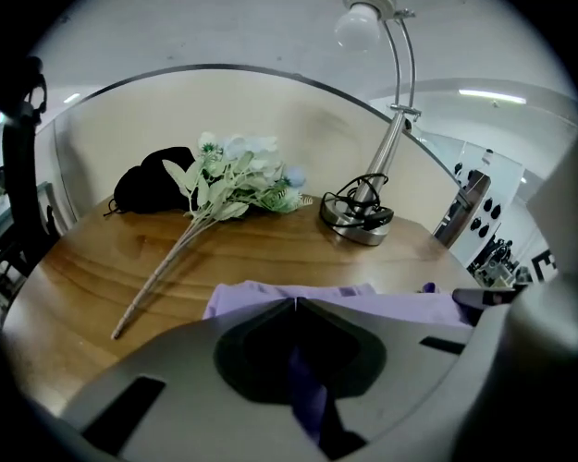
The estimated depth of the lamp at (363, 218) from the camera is 8.6 in.
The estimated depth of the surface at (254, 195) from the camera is 7.6 in.
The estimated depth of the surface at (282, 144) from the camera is 10.9 in.
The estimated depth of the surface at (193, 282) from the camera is 4.4 in.
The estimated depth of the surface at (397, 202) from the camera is 15.8 in.
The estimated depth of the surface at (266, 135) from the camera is 10.3 in.
